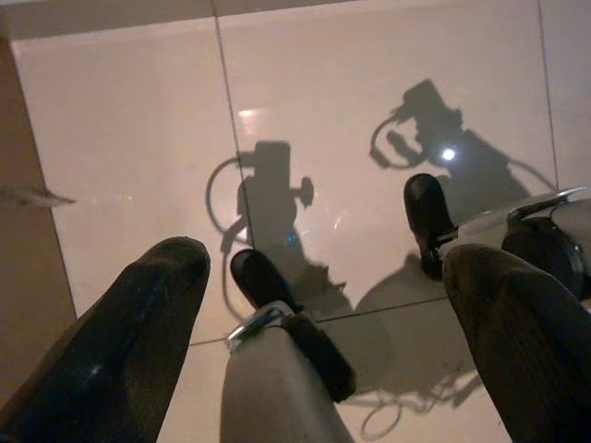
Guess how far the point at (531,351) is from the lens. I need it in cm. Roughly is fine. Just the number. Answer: 7
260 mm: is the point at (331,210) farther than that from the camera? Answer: Yes
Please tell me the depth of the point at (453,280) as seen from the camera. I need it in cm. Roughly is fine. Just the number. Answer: 10
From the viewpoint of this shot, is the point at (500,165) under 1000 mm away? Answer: Yes
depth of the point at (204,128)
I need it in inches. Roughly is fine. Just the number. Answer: 24
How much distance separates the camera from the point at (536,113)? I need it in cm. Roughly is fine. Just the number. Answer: 66
